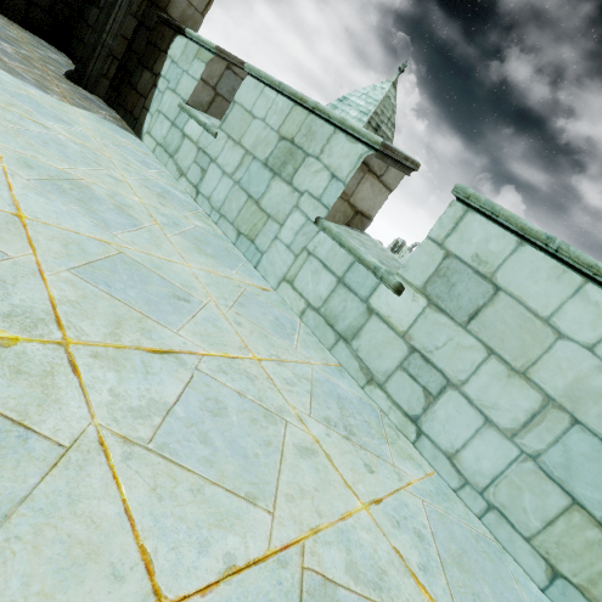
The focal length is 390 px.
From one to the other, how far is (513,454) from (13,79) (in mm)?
6070

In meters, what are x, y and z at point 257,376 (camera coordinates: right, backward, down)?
(-0.25, -2.26, 0.44)

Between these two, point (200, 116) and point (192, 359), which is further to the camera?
point (200, 116)

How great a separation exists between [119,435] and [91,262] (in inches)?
49.1

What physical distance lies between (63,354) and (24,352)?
5.0 inches

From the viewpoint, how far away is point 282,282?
377 centimetres

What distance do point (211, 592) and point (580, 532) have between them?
2079mm

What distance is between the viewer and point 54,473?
1150 mm

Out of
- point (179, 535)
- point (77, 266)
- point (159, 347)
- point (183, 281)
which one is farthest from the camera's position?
point (183, 281)

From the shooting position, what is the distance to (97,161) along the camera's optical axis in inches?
155

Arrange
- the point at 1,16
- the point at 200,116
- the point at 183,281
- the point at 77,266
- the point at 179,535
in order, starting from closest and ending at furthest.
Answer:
the point at 179,535
the point at 77,266
the point at 183,281
the point at 200,116
the point at 1,16

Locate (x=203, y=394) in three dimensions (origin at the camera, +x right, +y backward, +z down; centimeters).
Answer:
(-45, -184, 44)

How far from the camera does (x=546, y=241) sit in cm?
238

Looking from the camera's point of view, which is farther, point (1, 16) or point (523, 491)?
point (1, 16)

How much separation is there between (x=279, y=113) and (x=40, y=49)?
615 centimetres

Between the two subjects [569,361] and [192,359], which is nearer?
[192,359]

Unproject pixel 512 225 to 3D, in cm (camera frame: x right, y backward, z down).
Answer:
(142, -254, -50)

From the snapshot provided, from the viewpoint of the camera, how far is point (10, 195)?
238 cm

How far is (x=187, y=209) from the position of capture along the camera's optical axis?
4.40m

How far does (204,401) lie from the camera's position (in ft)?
5.92

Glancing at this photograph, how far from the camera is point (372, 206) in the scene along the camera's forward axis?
12.5 feet

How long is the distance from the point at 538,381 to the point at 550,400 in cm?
13

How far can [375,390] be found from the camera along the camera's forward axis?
2.95 m
